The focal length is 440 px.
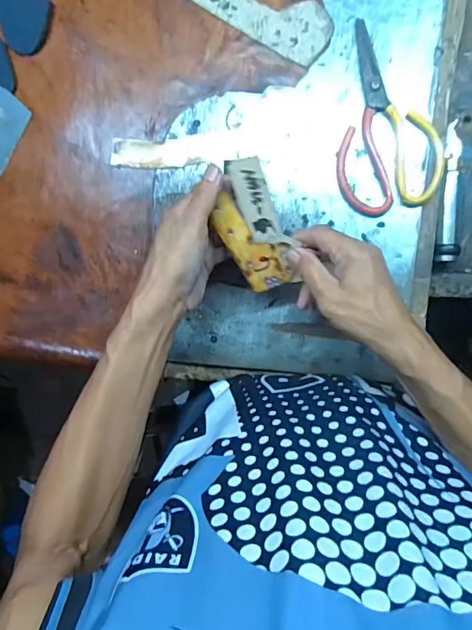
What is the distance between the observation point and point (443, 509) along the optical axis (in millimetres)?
270

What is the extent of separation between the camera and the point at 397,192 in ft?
1.458

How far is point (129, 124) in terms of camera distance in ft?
1.538

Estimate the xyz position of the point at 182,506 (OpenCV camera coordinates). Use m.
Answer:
(-0.035, 0.129, 0.296)

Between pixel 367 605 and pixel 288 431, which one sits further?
pixel 288 431

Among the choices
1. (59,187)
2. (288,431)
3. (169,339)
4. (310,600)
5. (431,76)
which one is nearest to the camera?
(310,600)

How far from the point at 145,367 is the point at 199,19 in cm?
35.1

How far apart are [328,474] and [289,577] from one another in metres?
0.090

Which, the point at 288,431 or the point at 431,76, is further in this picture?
the point at 431,76

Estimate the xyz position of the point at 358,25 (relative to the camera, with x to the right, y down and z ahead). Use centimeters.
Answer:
(12.1, -28.4, 43.6)

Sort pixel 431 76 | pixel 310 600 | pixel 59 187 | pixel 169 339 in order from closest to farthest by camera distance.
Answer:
pixel 310 600, pixel 169 339, pixel 431 76, pixel 59 187

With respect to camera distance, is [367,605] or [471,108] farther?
[471,108]

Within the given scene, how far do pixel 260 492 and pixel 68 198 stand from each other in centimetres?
36.7

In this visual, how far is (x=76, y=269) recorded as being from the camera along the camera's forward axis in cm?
49.5

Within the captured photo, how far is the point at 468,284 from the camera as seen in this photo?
480 millimetres

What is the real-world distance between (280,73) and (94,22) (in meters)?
0.196

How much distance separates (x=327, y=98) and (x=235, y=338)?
263 mm

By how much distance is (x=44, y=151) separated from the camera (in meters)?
0.480

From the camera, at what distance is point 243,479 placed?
0.305m

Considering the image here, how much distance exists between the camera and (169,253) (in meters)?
0.368

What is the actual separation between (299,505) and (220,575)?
0.059 metres

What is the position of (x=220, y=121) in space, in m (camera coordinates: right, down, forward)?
(-0.015, -0.200, 0.463)

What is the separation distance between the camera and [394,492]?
26.9cm
